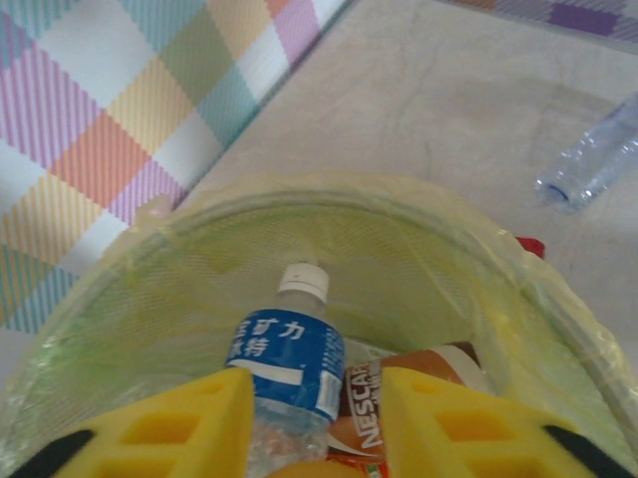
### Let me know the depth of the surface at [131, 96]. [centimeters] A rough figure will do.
44 cm

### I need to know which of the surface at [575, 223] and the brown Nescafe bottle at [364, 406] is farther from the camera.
The surface at [575, 223]

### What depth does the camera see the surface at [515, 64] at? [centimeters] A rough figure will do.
53 cm

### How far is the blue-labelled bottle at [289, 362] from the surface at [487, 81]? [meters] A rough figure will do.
0.50 m

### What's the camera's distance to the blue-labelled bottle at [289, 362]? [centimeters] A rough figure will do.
19 cm

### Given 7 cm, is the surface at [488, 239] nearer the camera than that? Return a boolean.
False

